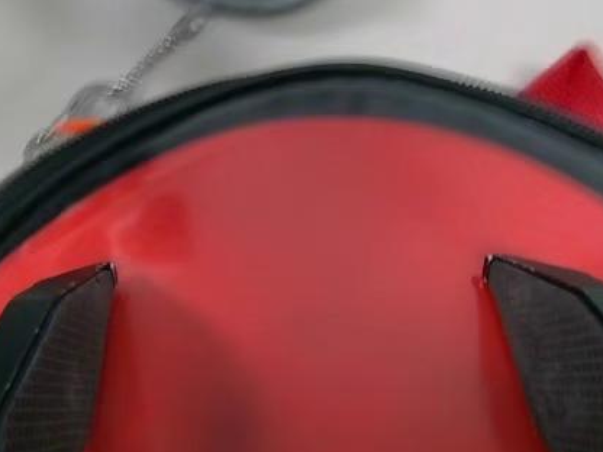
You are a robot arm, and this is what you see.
Prompt: Please tell me the depth of the spot at pixel (67, 148) as seen from the camera. Give it in mm.
Response: 111 millimetres

Prompt: Judging by depth only, is the spot at pixel (51, 402) nearer to the viewer than the spot at pixel (109, 393)? Write 1 for yes and 0 for no.
Response: 1

Prompt: Quick one: the spot at pixel (387, 9) or the spot at pixel (68, 155), which is farther out from the camera?
Response: the spot at pixel (387, 9)

Prompt: The spot at pixel (132, 341) — depth (mm)?
Response: 97 millimetres

Prompt: Does the spot at pixel (563, 212) lie beyond 300 millimetres of the camera? Write 1 for yes and 0 for no.
Response: 0

